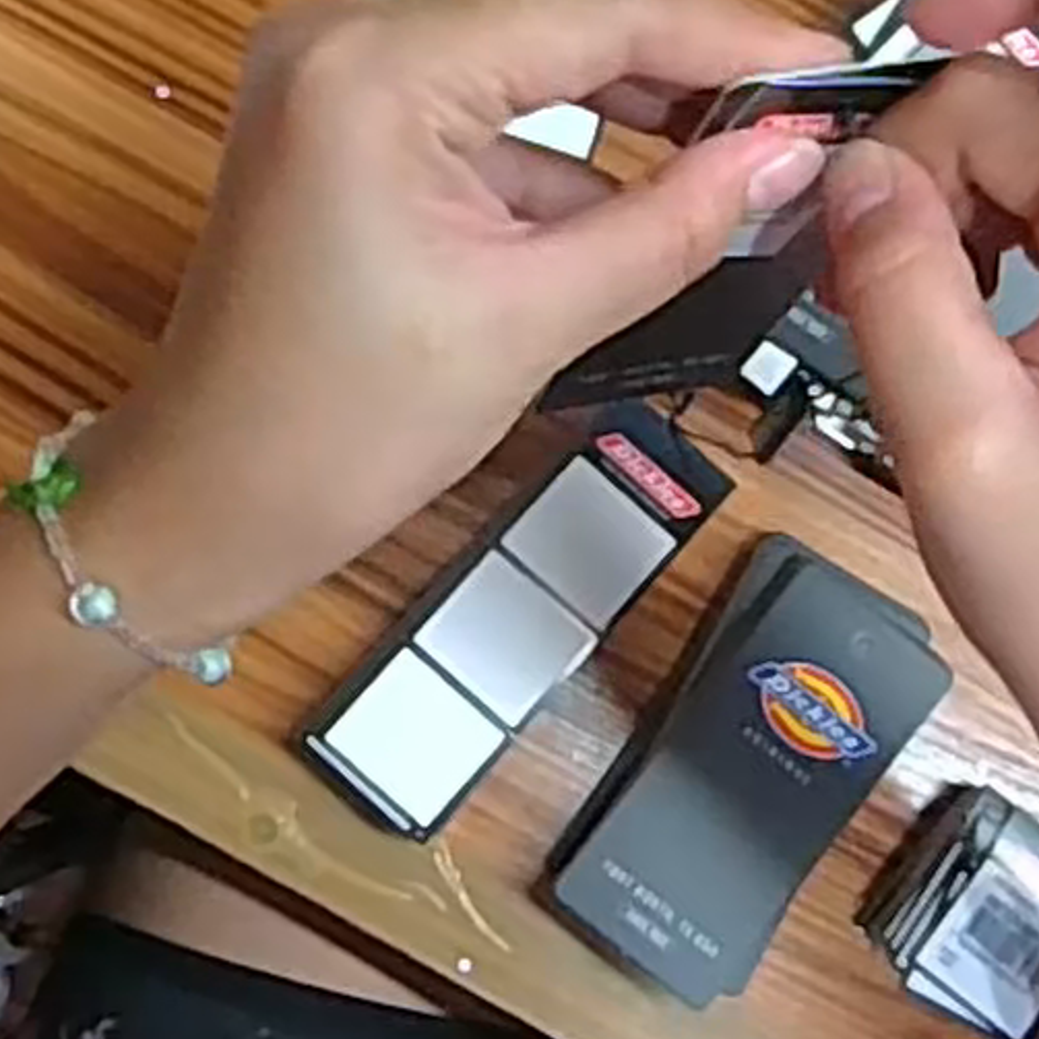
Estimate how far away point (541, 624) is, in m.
0.378
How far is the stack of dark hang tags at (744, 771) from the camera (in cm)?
39.1
